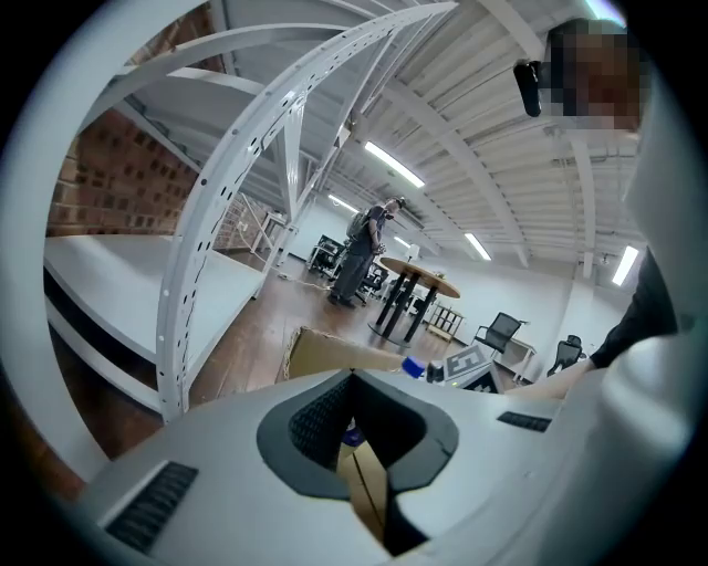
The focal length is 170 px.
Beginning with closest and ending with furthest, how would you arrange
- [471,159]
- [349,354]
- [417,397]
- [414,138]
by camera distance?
[417,397], [349,354], [471,159], [414,138]

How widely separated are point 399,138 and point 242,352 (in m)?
3.532

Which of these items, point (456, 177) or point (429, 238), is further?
point (429, 238)

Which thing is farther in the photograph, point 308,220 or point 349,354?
point 308,220

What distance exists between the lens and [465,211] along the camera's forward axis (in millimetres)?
3317

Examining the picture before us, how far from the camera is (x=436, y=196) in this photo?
3.414 meters

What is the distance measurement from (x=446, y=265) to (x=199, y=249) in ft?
19.685

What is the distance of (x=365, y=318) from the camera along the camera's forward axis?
6.671ft

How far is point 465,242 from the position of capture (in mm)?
4263

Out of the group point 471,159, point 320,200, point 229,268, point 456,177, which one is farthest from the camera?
point 320,200

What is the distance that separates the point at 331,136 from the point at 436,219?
13.083ft

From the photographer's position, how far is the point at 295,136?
0.227 m

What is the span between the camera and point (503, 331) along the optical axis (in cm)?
207.8

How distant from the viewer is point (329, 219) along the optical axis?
15.934 feet

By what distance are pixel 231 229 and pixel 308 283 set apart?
130.5 cm

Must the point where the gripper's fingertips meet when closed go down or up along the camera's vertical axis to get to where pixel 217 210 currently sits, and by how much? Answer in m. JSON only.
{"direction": "up", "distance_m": 0.125}

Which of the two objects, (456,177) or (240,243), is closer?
(240,243)

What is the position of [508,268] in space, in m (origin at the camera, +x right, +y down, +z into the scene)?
(4.297, -0.328, 3.692)

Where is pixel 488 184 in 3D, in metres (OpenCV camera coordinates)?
(2.243, -1.608, 2.124)

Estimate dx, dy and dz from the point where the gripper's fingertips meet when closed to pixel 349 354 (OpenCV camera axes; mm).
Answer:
(-18, 94, 203)

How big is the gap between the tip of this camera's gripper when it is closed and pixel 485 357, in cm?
16.3

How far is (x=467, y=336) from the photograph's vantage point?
397.7 centimetres

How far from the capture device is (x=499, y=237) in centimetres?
330.9

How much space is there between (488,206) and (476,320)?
297.2 centimetres

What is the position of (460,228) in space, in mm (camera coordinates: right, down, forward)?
(2929, -1424, 4050)

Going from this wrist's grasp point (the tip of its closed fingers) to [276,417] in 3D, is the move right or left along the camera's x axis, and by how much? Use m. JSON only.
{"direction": "left", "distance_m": 0.037}

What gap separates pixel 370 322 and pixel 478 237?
4.122m
